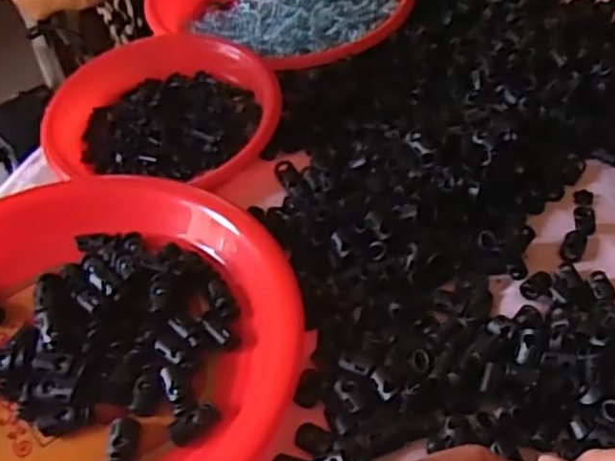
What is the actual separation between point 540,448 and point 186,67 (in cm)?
39.2

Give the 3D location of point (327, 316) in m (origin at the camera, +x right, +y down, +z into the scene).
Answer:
(0.012, 0.051, 0.385)

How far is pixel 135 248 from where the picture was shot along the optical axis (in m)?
0.431

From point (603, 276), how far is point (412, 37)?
0.266 meters

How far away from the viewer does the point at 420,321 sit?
1.225 ft

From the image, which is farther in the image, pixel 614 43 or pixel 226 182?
pixel 614 43

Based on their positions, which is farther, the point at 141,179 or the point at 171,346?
the point at 141,179

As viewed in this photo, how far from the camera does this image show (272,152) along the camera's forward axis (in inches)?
19.48

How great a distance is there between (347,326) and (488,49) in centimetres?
26.9

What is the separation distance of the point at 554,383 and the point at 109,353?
0.798 feet

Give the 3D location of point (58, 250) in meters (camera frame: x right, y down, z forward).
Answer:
(-0.153, 0.015, 0.440)

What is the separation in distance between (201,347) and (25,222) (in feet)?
0.481

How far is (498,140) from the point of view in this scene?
1.428ft

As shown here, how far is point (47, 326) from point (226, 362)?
0.325ft

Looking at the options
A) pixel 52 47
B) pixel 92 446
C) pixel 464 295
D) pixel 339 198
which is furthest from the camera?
pixel 52 47

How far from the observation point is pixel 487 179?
418mm

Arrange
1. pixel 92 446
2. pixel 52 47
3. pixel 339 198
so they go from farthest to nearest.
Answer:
pixel 52 47, pixel 339 198, pixel 92 446

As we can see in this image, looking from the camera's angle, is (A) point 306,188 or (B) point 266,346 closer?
(B) point 266,346

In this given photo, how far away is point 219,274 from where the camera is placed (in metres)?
0.411

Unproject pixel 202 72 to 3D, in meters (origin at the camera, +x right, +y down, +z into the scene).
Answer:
(-0.077, -0.120, 0.543)

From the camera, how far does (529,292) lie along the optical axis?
1.226 ft

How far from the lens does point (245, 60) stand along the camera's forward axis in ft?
1.662

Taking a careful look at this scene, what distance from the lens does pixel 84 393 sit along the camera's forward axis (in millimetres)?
356
